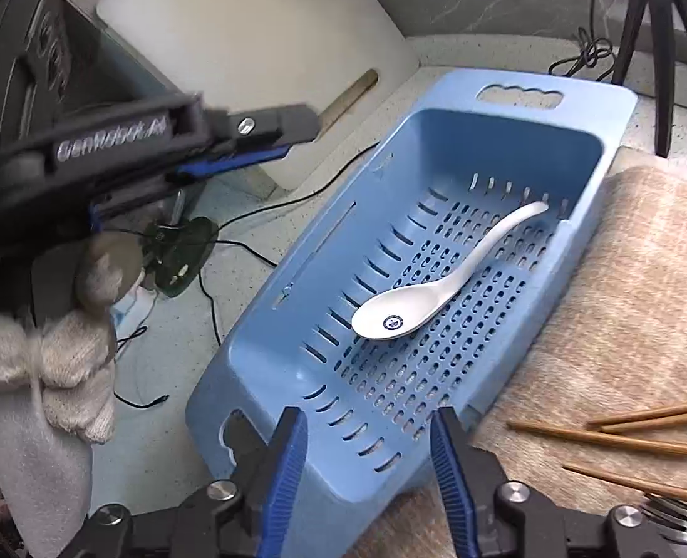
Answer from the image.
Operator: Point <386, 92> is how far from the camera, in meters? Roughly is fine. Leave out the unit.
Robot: 0.49
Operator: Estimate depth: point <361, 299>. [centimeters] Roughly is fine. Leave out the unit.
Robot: 32
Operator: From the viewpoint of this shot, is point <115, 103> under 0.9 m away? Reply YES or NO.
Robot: YES.
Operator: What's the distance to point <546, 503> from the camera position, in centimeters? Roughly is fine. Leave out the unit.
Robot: 6
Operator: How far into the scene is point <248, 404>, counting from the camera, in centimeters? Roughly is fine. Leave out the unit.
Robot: 23
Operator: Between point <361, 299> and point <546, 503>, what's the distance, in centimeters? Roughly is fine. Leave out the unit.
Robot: 26
